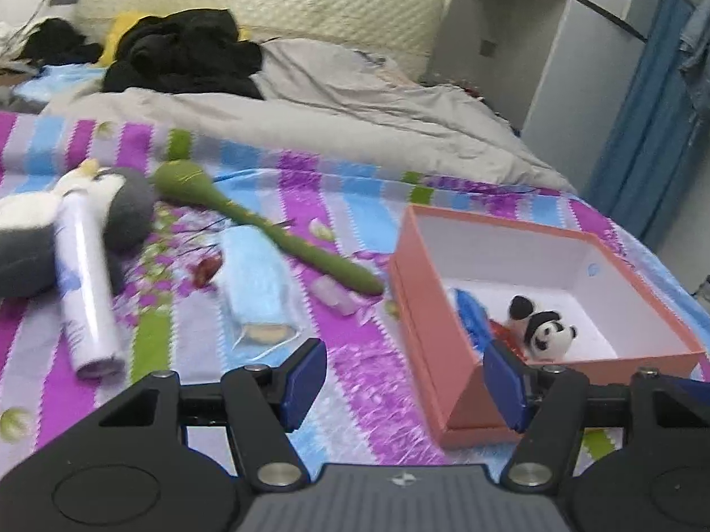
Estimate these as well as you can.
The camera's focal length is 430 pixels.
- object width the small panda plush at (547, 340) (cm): 6.0
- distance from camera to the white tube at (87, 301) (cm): 33.3
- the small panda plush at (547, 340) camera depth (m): 0.508
